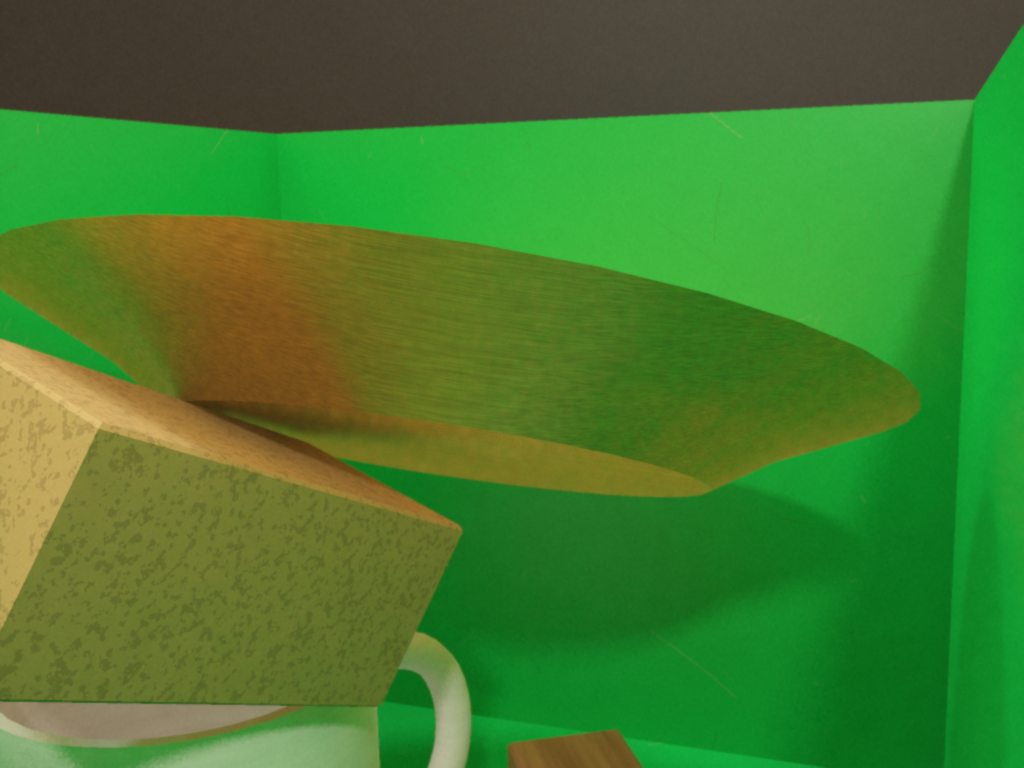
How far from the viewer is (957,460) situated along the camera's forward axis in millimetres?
338

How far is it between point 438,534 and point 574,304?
75 mm

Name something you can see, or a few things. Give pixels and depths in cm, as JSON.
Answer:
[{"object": "plate", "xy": [452, 351], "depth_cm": 18.2}]

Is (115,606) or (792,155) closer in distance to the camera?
(115,606)

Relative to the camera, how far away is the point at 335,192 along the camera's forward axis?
0.396 m

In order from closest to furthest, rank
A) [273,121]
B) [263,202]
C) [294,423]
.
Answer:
[294,423] < [263,202] < [273,121]

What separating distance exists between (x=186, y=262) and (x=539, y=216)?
208 millimetres

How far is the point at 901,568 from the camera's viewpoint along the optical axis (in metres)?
0.349

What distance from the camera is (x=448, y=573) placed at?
1.332ft

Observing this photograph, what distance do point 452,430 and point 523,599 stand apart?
0.205 meters

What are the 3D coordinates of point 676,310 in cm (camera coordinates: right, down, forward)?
(2.6, -1.1, 17.0)

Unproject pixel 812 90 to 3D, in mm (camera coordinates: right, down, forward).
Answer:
(181, -177, 657)

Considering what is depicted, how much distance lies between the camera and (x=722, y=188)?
349 millimetres

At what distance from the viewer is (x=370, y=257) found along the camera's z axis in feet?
0.538

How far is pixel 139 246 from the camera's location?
0.581 feet

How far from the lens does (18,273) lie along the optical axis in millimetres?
211

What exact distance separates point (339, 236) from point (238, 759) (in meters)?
0.114

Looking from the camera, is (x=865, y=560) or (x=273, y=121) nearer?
(x=865, y=560)
